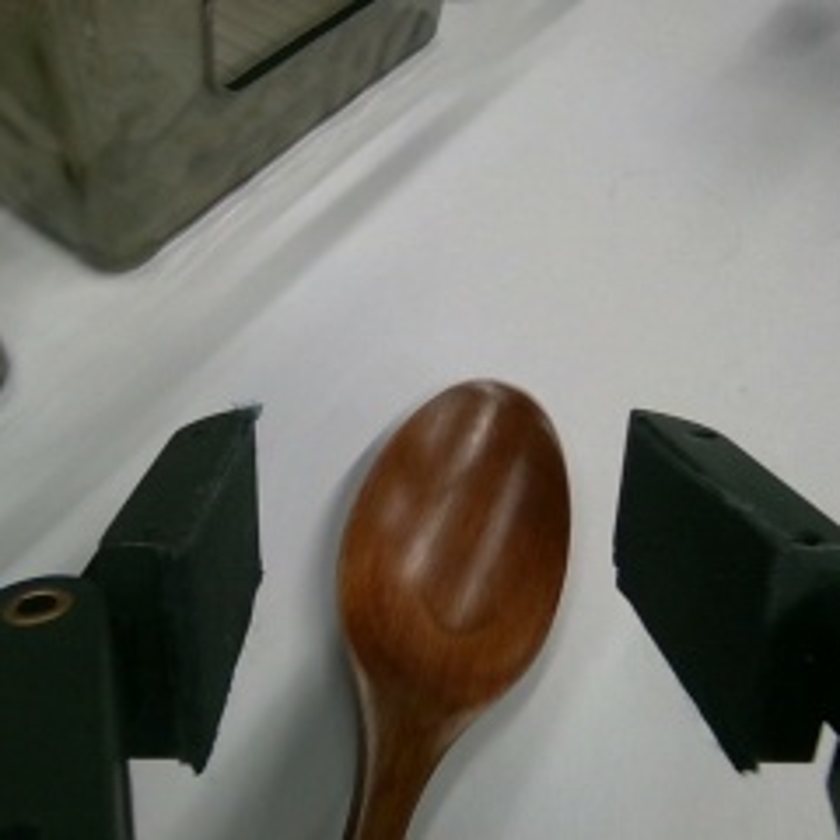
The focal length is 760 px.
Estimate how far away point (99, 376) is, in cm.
16.8
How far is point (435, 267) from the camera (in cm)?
20.0
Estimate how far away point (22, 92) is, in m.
0.147
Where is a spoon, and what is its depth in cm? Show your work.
Pixel: (460, 516)
Endpoints: (341, 610), (554, 610)
Size in the image = 554 - 341 = 213 px
Real size ~ 3.9 cm
Distance = focal length * real size / size in the image = 760 * 3.9 / 213 = 13.9 cm
